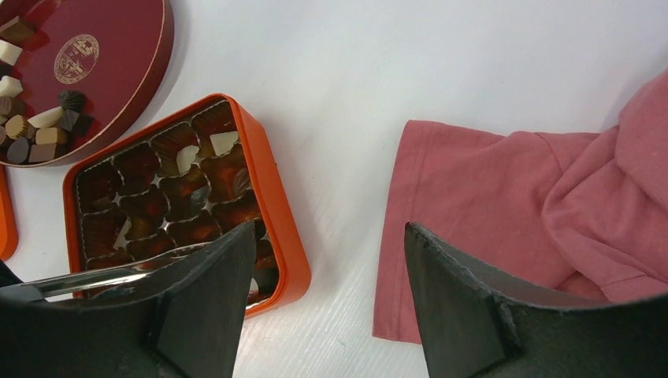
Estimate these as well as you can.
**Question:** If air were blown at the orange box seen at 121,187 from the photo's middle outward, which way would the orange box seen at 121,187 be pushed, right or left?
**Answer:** left

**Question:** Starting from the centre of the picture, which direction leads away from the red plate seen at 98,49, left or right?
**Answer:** right

